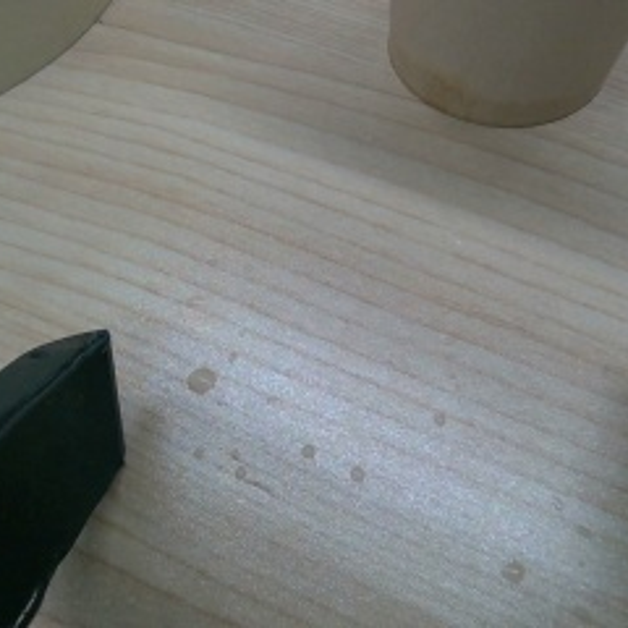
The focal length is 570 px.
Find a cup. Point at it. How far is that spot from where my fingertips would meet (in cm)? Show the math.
Where the fingertips would meet: pixel (388, 357), depth ≈ 11.2 cm
Cup: pixel (506, 61), depth ≈ 11.5 cm
Forward = object depth − fingertip depth = 11.5 − 11.2 = 0.3 cm
Right of the fingertips ≈ 2.4 cm
Down from the fingertips ≈ -6.0 cm
Straight-line distance = √(forward² + right² + down²) = √(0.3² + 2.4² + (-6.0)²) = 6.5 cm
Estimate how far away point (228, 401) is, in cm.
10.3
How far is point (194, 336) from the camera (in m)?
0.11
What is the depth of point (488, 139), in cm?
13.0
